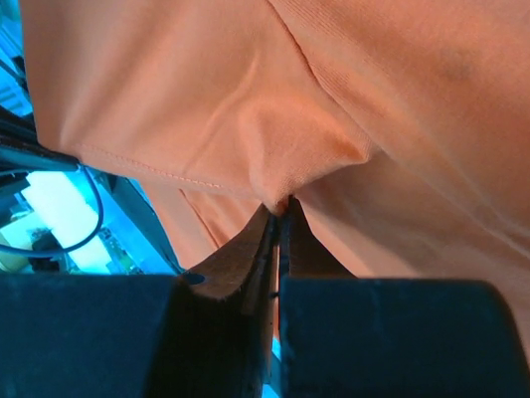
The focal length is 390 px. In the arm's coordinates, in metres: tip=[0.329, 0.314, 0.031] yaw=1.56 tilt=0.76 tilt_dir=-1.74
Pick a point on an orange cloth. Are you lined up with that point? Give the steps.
Orange cloth: at (400, 74)
Spot straight below the gripper: (301, 190)
Gap right in the picture ≈ 0.032 m
Gap up in the picture ≈ 0.066 m
Picture right, in the arm's axes = (cos(yaw), sin(yaw)) = (cos(1.56), sin(1.56)) = (0.011, 1.000)
Picture up, in the arm's axes = (-sin(yaw), cos(yaw)) = (-1.000, 0.011)
Move = gap right × picture right + gap up × picture up = 0.032 × (0.011, 1.000) + 0.066 × (-1.000, 0.011) = (-0.066, 0.033) m
New position = tip + move = (0.329, 0.314) + (-0.066, 0.033) = (0.263, 0.347) m
Length of the move = √((-0.066)² + 0.033²) = 0.074 m
Lined up (within 0.02 m)? 0.074 ≥ 0.02, so no
